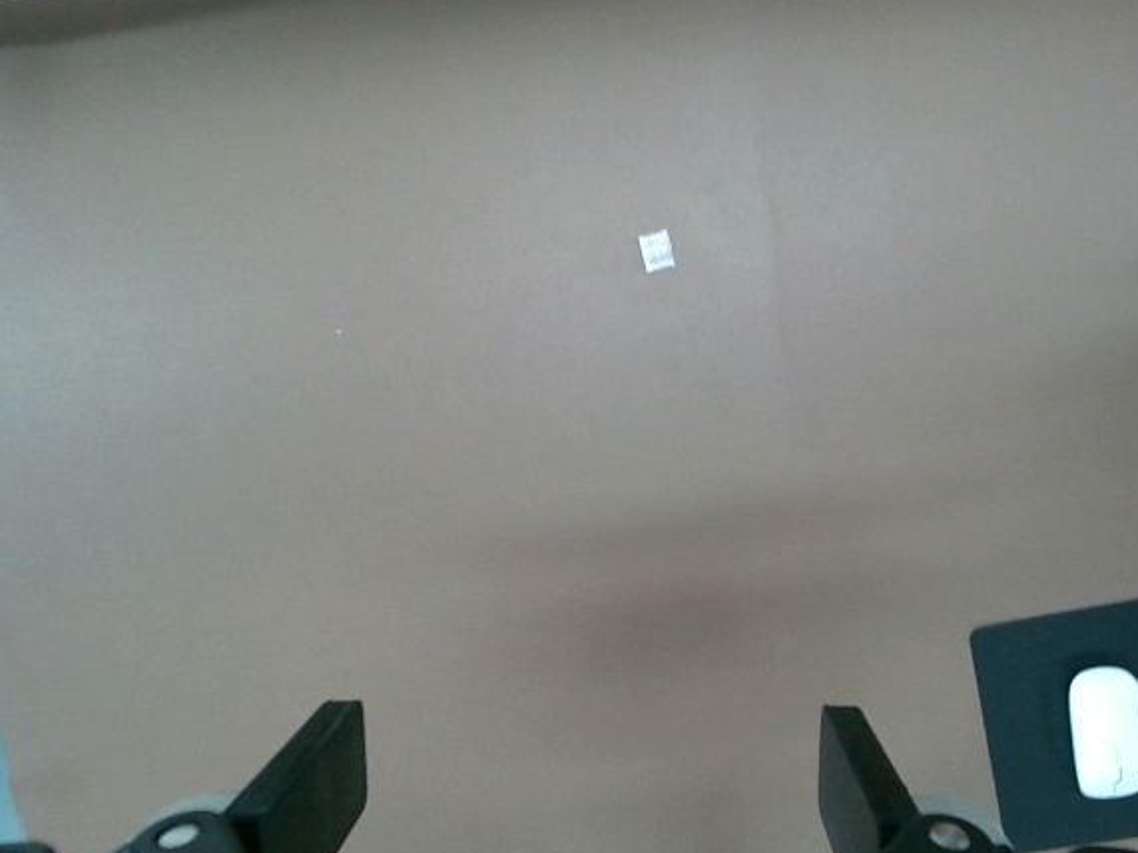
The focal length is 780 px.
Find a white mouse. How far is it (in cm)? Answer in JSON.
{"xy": [1105, 698], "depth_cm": 62.8}
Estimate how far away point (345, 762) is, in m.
0.142
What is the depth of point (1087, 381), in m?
0.613
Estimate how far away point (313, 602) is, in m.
0.691
